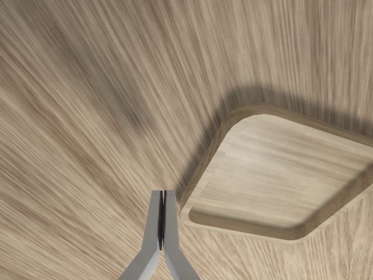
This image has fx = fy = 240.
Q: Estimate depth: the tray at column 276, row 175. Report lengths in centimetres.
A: 15.7 cm
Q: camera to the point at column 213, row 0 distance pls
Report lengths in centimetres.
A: 9.5 cm
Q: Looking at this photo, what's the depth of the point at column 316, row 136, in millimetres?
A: 125 mm
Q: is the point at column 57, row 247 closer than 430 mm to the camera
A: yep
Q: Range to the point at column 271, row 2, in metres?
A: 0.096 m
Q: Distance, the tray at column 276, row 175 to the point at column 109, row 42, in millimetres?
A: 127 mm
